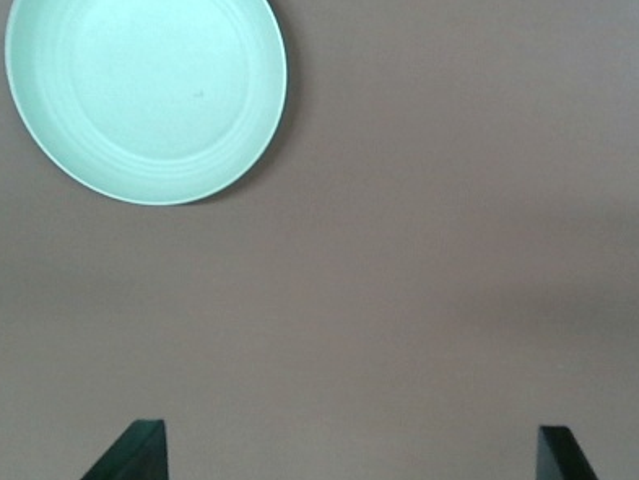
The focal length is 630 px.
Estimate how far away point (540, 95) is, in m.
0.55
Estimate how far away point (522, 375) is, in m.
0.60
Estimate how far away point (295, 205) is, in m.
0.56
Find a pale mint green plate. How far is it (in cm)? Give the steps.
Pixel: (147, 62)
Opposite edges: (7, 62), (285, 62)
Size in pixels = 285 − 7 = 278 px
Real size ≈ 22.5 cm
Distance from the camera = focal length × real size ÷ size in pixels = 630 × 22.5 ÷ 278 = 51.0 cm
